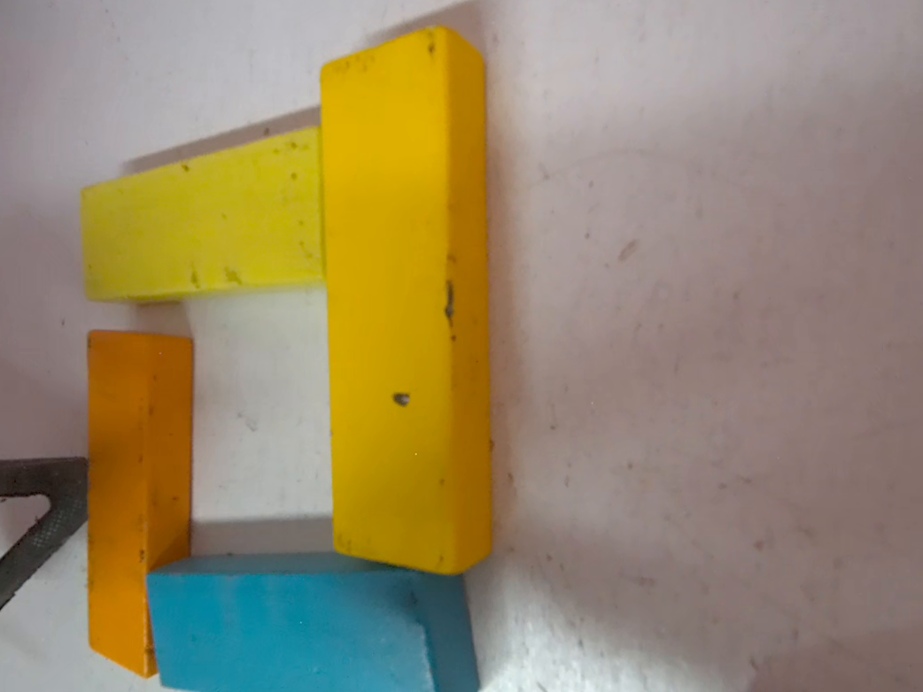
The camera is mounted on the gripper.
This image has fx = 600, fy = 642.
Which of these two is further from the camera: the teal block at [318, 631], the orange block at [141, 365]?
The orange block.
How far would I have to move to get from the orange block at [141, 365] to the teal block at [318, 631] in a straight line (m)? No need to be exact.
0.08 meters.
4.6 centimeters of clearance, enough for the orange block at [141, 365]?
Yes.
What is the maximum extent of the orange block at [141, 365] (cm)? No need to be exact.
9 centimeters.
